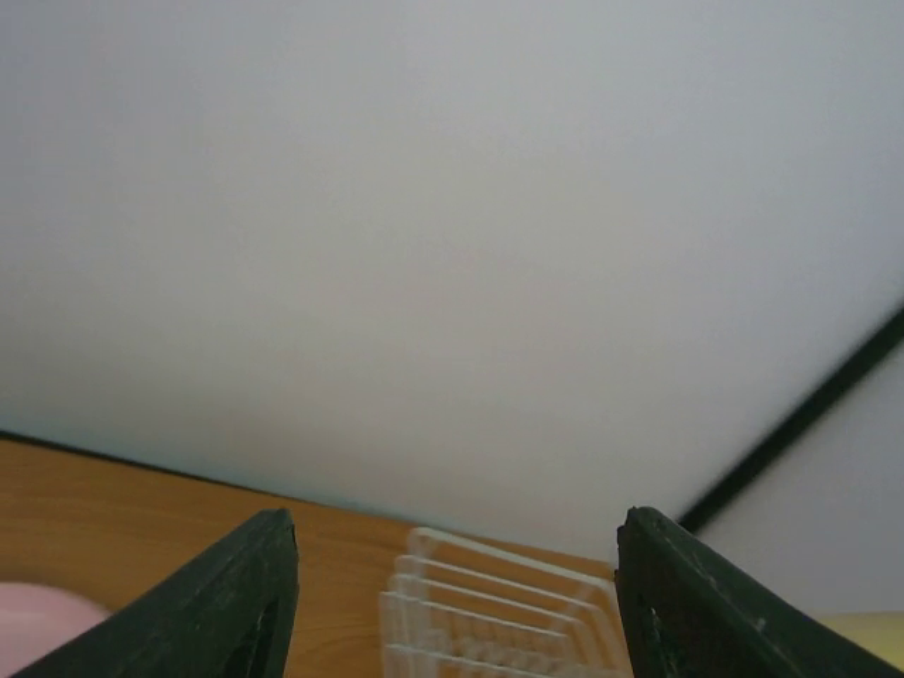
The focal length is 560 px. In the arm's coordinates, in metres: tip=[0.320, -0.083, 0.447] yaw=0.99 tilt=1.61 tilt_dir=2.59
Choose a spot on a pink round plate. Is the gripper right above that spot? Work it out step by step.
Pink round plate: at (43, 617)
Going straight down, the gripper lands: below the image
Offset right in the image ≈ -0.112 m
Offset up in the image ≈ 0.211 m
Image right, in the arm's axes = (cos(yaw), sin(yaw)) = (cos(0.99), sin(0.99)) = (0.549, 0.836)
Image up, in the arm's axes = (-sin(yaw), cos(yaw)) = (-0.836, 0.549)
Move = offset right × image right + offset up × image up = -0.112 × (0.549, 0.836) + 0.211 × (-0.836, 0.549) = (-0.238, 0.022) m
Goal = tip + move = (0.320, -0.083) + (-0.238, 0.022) = (0.082, -0.061) m
Length of the move = √((-0.238)² + 0.022²) = 0.239 m
Lined up (within 0.02 m)? 0.239 ≥ 0.02, so no
